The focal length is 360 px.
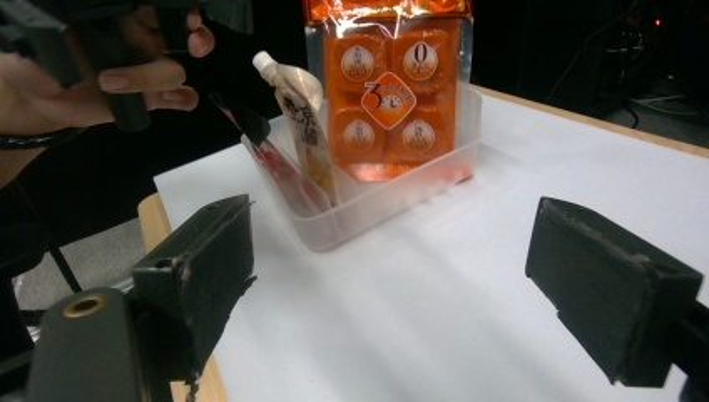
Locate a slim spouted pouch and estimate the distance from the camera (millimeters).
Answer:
[303,126], 328 millimeters

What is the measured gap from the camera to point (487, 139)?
1.552 feet

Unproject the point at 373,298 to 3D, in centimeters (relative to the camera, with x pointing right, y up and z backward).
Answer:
(1.7, -8.1, -30.3)

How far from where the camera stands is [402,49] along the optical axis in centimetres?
38.1

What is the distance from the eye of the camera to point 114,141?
1.262m

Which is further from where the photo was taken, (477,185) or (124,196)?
(124,196)

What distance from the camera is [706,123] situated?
147.7 centimetres

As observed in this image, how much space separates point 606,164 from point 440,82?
7.88 inches

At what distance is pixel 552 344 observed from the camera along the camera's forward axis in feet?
0.808

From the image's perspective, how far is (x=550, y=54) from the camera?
138.5 centimetres

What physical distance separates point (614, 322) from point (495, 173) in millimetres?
368

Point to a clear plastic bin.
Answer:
(402, 196)

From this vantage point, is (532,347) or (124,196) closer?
(532,347)

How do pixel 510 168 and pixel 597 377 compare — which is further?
pixel 510 168

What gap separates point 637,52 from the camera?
5.058 ft

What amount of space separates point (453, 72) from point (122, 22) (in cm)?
30.0

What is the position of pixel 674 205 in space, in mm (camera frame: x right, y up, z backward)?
(293, -3, -328)

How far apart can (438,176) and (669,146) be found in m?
0.286

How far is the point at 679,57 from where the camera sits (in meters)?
1.639
